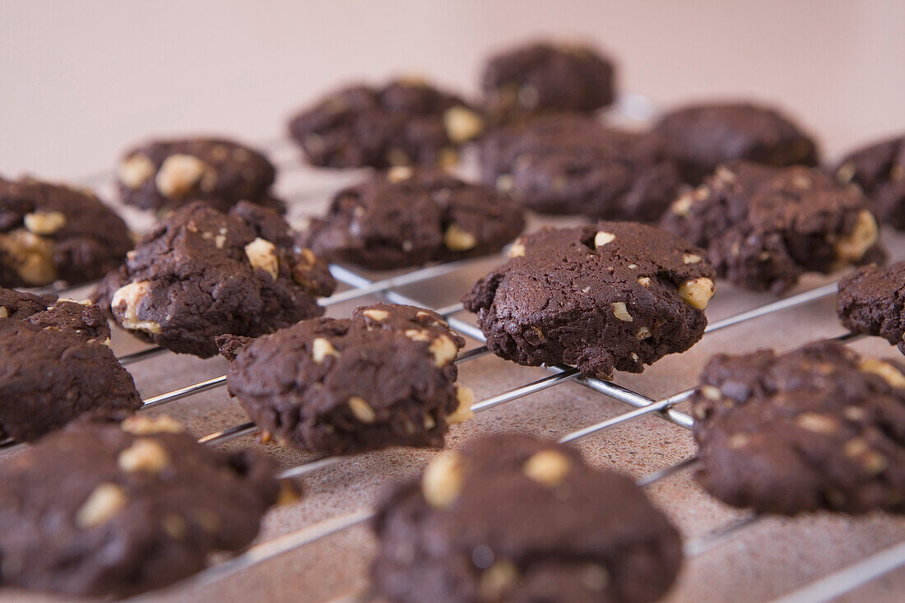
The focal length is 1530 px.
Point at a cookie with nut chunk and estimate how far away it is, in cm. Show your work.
Position in the image: (352, 381)
Endpoints: (227, 383), (470, 390)
Apparent size = √((470 − 227)² + (390 − 383)²) = 243 px
Actual size ≈ 5.1 cm
Depth = focal length × actual size ÷ apparent size = 1530 × 5.1 ÷ 243 = 32.1 cm
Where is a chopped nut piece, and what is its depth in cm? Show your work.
Position in the image: (151, 424)
Endpoints: (119, 424), (182, 426)
Apparent size = √((182 − 119)² + (426 − 424)²) = 63 px
Actual size ≈ 1.3 cm
Depth = focal length × actual size ÷ apparent size = 1530 × 1.3 ÷ 63 = 31.6 cm
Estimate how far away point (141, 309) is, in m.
0.369
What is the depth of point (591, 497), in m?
0.280
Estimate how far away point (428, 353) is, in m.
0.325
